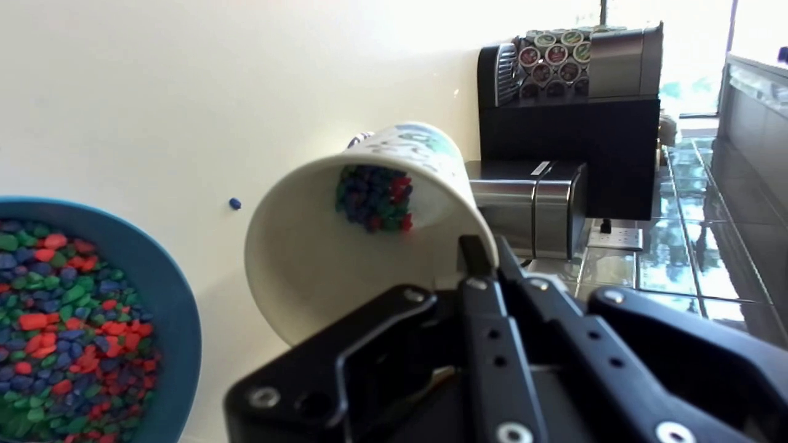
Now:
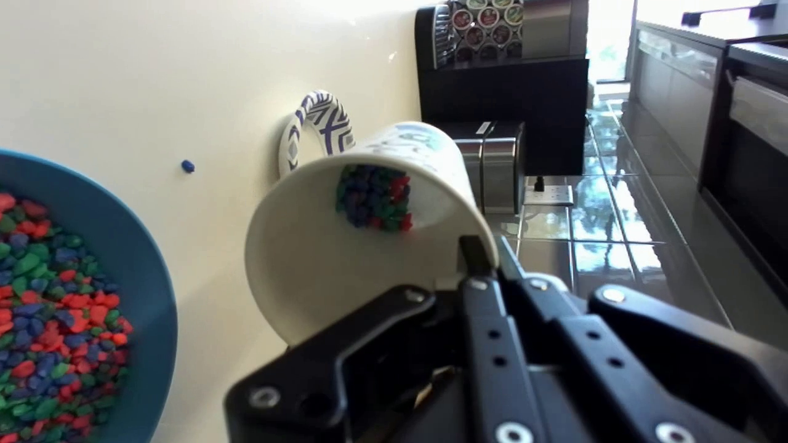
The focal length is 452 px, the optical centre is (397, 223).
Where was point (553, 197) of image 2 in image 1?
[620, 241]
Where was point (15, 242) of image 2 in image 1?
[64, 275]
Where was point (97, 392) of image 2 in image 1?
[124, 413]
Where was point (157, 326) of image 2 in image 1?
[183, 356]
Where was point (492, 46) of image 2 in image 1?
[559, 83]
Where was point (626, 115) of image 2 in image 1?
[714, 154]
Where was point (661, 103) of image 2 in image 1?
[754, 143]
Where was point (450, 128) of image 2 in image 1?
[504, 168]
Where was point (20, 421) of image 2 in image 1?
[54, 433]
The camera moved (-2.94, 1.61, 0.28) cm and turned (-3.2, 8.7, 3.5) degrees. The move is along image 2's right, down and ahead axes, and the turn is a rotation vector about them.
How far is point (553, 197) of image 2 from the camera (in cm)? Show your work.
In image 1: (620, 241)
Lens distortion: small
With the camera's turn undone = (620, 241) rotated by (3.2, -8.7, -3.5) degrees = (540, 205)
Shift in x = 540 - 553 = -13 px
Pixels from centre = 540 - 397 = 143 px
Depth = (focal length · move right - pixels from centre · move ahead) / shift = (452 · (-2.94) - 143 · 0.28) / (-13) = (-1328.88 - 40.04) / (-13) = -1368.92 / (-13) = 105.3 cm
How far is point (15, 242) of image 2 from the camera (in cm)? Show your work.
In image 1: (64, 275)
Lens distortion: small
With the camera's turn undone = (64, 275) rotated by (3.2, -8.7, -3.5) degrees = (-50, 280)
Shift in x = -50 - 15 = -65 px
Pixels from centre = -50 - 397 = -447 px
Depth = (focal length · move right - pixels from centre · move ahead) / shift = (452 · (-2.94) - (-447) · 0.28) / (-65) = (-1328.88 - (-125.16)) / (-65) = -1203.72 / (-65) = 18.5 cm
